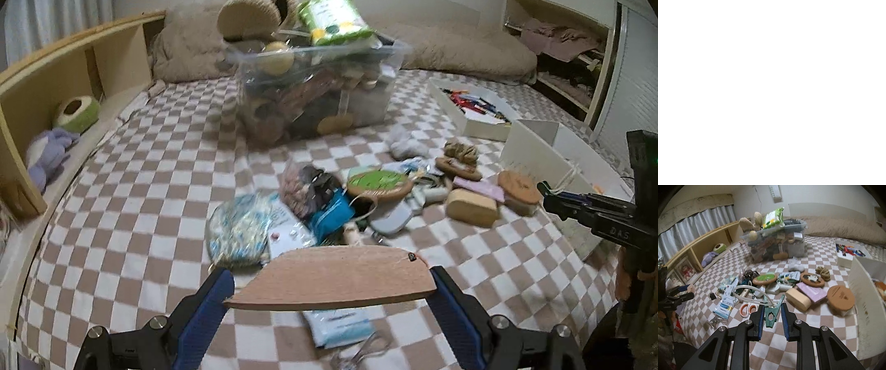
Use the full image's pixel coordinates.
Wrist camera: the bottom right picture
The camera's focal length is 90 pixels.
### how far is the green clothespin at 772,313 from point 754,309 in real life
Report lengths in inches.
Approx. 7 inches.

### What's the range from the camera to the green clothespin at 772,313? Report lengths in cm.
Approx. 11 centimeters.

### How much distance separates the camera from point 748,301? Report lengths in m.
Approx. 0.12 meters.

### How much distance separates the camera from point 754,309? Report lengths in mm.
Approx. 282 millimeters.

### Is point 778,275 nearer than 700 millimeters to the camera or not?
Yes.

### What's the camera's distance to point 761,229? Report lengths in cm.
Approx. 40 centimeters.

